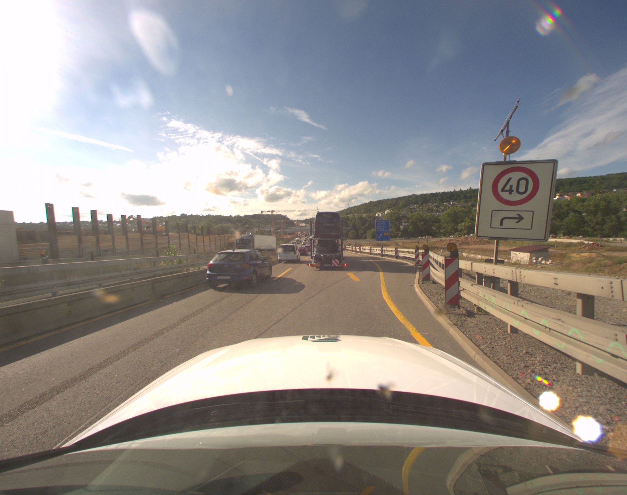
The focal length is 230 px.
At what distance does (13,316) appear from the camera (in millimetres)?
3911

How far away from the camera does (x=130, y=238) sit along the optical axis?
99.0 feet

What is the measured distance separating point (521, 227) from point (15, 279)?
17.4 m

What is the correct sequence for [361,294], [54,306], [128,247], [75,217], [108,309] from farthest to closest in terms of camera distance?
[128,247] → [75,217] → [361,294] → [108,309] → [54,306]

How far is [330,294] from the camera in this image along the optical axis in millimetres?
7275

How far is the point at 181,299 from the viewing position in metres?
6.91

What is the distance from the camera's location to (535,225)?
189 inches

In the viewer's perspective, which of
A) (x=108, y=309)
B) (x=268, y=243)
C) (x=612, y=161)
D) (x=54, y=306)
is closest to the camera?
(x=612, y=161)

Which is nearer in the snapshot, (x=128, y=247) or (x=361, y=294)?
(x=361, y=294)

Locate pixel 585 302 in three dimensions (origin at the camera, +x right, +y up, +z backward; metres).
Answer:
(2.97, -0.61, -2.60)

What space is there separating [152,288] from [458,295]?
8198mm

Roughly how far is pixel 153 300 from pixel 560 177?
10.1 metres

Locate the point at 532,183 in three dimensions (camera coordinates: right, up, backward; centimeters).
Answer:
(438, 126, -480)

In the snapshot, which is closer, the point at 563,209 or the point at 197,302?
the point at 563,209

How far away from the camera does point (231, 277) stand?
804cm

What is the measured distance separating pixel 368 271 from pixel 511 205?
9382 millimetres

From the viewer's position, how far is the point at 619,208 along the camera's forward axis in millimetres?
4149

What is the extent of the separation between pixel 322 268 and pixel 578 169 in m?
13.0

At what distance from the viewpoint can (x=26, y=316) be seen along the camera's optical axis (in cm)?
408

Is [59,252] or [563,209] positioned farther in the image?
[59,252]

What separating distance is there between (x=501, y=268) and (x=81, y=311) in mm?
22420

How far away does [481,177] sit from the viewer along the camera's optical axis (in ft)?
16.7

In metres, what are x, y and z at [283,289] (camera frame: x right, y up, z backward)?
(-1.18, -1.49, -8.09)
